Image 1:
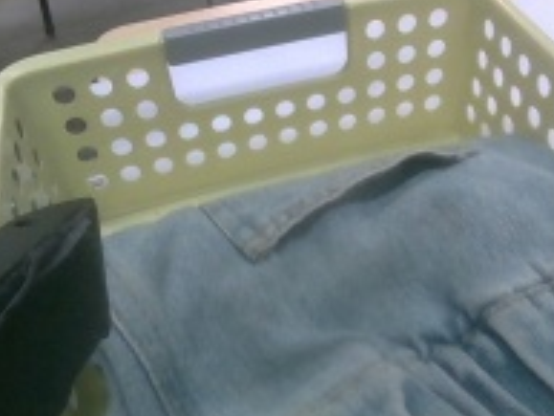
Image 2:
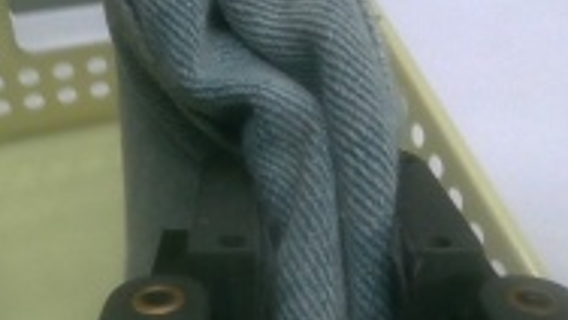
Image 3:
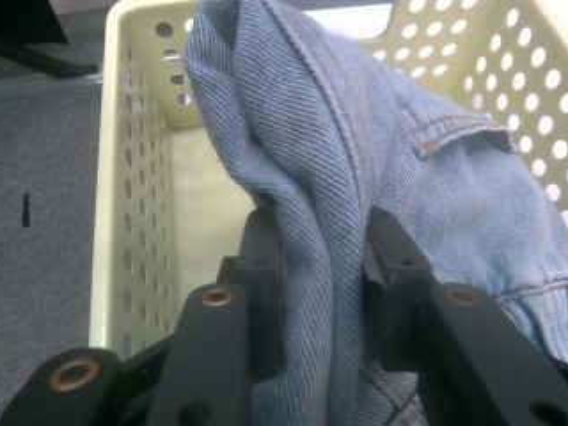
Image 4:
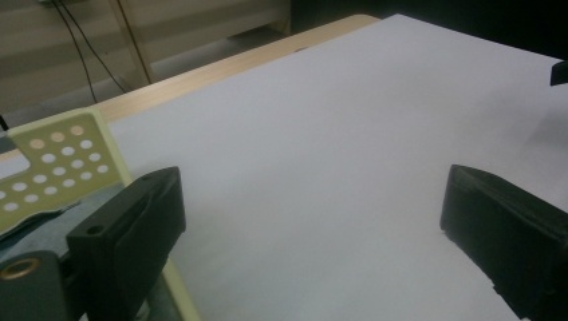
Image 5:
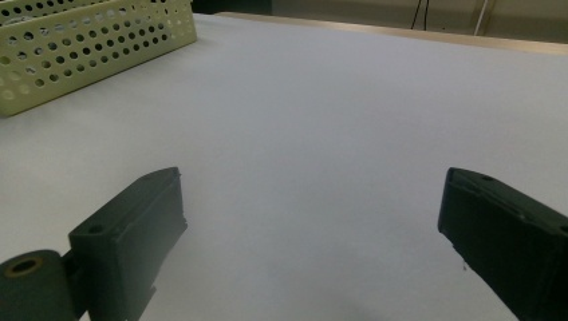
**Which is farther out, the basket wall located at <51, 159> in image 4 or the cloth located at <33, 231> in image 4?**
the basket wall

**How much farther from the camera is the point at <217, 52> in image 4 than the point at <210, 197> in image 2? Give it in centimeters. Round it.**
176 cm

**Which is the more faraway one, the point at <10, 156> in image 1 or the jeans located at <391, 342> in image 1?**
the point at <10, 156> in image 1

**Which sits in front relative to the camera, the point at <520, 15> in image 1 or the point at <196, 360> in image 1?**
the point at <196, 360> in image 1

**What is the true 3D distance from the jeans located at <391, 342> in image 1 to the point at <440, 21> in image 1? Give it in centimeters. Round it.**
16 cm

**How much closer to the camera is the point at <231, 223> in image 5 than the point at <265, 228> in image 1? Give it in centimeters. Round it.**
4 cm

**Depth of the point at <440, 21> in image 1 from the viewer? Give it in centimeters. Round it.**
27 cm

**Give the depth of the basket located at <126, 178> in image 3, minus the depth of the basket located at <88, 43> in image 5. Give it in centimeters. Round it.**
-19 cm

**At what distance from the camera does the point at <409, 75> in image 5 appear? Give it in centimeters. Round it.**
30 cm

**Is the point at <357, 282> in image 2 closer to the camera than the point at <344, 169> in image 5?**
yes

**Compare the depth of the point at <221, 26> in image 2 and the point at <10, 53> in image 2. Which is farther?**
the point at <10, 53> in image 2

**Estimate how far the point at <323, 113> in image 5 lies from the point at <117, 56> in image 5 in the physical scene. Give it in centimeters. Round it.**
29 cm

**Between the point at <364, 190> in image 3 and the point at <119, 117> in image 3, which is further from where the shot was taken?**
the point at <119, 117> in image 3

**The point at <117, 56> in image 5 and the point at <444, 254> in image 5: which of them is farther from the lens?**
the point at <117, 56> in image 5

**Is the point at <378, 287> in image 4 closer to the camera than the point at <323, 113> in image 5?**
yes

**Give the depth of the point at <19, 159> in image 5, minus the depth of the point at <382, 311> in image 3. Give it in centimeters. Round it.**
17 cm

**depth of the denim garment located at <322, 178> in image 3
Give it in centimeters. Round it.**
9 cm

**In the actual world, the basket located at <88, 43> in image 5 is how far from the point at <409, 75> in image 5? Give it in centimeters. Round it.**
36 cm

